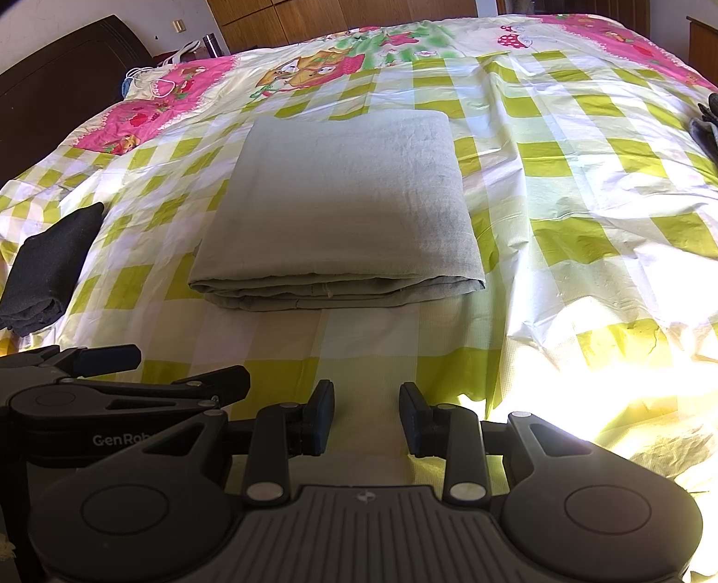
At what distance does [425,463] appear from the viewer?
0.145 m

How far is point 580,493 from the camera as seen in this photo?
47mm

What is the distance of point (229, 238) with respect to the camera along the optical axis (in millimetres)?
230

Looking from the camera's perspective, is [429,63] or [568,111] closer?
[568,111]

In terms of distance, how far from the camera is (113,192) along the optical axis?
0.526m

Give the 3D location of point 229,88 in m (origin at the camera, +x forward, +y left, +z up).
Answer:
(0.823, 0.374, 0.592)

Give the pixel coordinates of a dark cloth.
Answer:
(48, 270)

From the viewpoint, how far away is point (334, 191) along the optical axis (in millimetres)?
257

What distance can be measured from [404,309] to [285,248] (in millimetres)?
84

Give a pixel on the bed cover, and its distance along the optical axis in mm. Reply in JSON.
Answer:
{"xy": [571, 182], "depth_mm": 241}

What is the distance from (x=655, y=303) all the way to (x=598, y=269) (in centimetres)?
4.5

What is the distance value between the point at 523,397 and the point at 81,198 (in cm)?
79.1

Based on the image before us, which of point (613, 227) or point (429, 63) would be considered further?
point (429, 63)

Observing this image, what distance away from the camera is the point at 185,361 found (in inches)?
8.91

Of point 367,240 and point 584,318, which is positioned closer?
point 584,318

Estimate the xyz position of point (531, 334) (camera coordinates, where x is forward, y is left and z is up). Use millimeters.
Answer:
(162, -90, -22)

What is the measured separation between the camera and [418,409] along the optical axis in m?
0.102

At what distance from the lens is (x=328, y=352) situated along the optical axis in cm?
19.9
